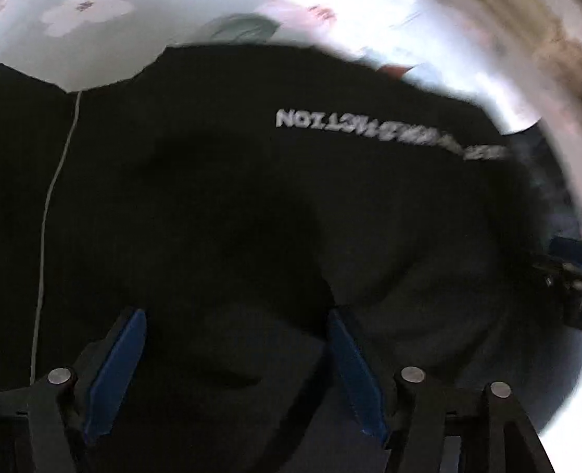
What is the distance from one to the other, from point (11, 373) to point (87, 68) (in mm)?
289

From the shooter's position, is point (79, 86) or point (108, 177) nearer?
point (108, 177)

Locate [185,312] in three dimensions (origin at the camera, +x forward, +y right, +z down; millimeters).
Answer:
(110, -38, 28)

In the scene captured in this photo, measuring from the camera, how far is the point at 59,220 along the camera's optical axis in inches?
4.46

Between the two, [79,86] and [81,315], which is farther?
[79,86]

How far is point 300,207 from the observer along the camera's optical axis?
129mm

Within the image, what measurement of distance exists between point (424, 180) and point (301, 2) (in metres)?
0.392

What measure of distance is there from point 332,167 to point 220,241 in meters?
0.057

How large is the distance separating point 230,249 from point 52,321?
0.080 metres

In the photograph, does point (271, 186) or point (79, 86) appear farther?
point (79, 86)

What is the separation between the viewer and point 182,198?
0.405ft

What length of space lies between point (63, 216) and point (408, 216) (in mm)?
154

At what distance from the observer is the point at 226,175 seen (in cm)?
12.8

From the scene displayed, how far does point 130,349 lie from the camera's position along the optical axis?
8.9 centimetres

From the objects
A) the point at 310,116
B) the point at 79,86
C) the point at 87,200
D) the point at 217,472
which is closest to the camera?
the point at 217,472

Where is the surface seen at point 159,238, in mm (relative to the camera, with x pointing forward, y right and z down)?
(117, -51, 1)

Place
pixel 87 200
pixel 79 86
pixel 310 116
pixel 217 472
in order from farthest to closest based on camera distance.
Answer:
pixel 79 86
pixel 310 116
pixel 87 200
pixel 217 472

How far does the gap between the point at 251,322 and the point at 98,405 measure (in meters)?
0.062

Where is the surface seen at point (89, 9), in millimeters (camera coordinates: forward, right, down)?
(280, -249, -300)

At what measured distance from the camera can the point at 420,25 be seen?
0.477 m

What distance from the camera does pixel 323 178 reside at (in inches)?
5.27

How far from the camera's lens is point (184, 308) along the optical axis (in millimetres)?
111

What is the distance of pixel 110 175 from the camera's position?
0.399 ft
